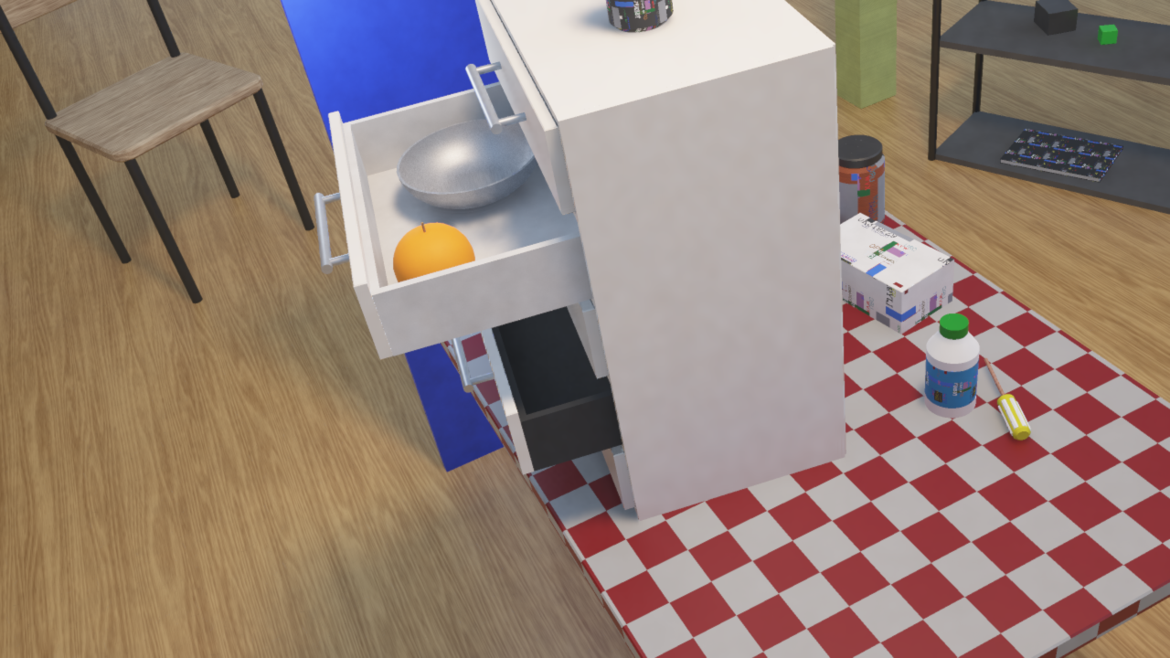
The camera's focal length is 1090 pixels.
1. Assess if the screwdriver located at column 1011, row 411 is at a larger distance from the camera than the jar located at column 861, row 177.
No.
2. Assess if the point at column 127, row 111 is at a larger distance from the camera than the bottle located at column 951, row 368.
Yes.
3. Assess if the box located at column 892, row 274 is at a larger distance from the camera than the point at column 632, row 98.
Yes.
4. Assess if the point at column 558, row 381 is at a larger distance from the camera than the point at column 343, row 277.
No.
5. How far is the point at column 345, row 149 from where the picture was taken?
3.8 feet.
